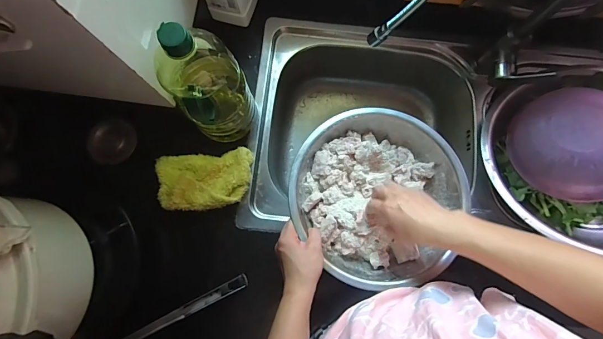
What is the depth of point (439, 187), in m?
0.538
